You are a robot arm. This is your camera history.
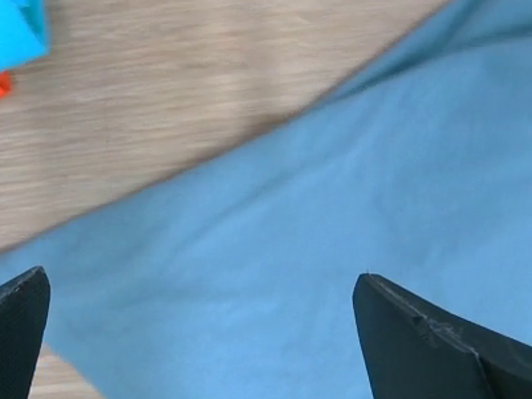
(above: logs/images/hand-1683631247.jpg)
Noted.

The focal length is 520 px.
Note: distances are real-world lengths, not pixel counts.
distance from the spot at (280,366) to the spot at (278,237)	3.6 inches
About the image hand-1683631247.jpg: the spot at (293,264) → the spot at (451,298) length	4.3 inches
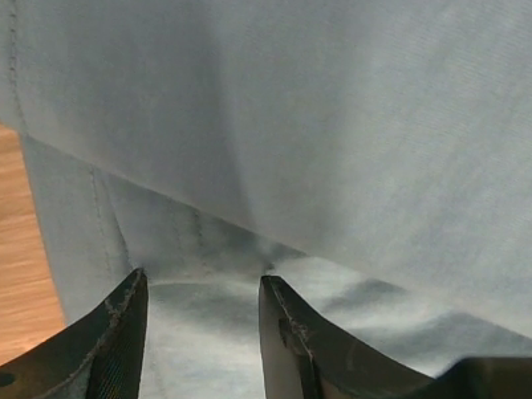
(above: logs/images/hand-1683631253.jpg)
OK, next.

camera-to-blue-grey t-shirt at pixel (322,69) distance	4.2 inches
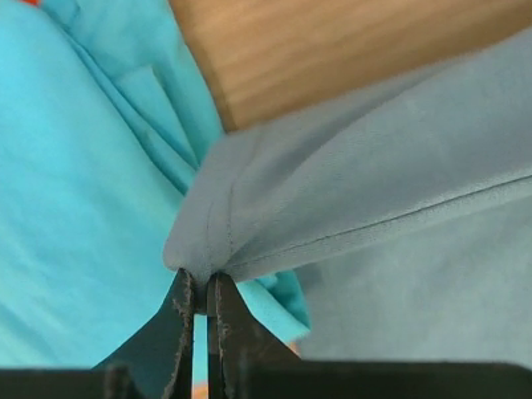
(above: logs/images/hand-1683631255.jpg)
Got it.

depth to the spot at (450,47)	8.5 inches
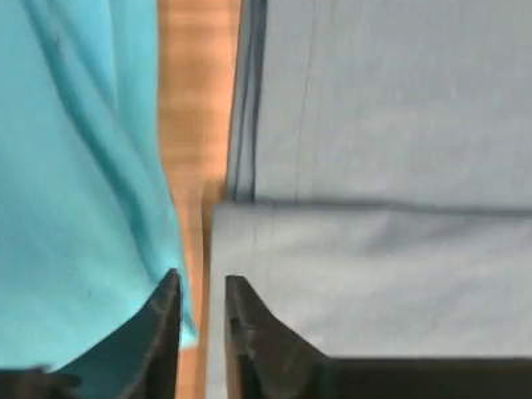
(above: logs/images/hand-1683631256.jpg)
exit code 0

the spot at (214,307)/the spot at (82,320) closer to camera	the spot at (82,320)
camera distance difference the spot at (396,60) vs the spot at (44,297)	1.3 inches
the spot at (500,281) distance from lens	9.2 inches
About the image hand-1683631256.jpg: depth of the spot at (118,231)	5.9 inches
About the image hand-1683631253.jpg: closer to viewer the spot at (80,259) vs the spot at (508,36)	the spot at (508,36)
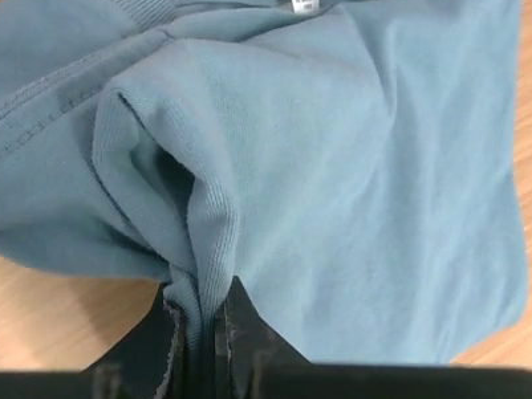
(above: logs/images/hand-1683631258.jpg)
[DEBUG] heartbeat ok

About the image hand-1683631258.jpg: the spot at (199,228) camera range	4.9 inches
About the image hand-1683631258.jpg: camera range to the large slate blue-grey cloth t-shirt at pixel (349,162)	8.4 inches
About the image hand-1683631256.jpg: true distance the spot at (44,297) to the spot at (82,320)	0.6 inches
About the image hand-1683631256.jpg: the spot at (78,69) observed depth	5.4 inches
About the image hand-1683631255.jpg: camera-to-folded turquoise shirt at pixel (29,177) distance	9.3 inches
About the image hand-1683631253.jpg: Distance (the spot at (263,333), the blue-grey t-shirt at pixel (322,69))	2.6 inches
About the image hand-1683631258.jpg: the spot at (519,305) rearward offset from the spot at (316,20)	3.4 inches
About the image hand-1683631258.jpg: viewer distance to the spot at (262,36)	7.7 inches
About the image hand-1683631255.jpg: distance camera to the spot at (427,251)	9.2 inches
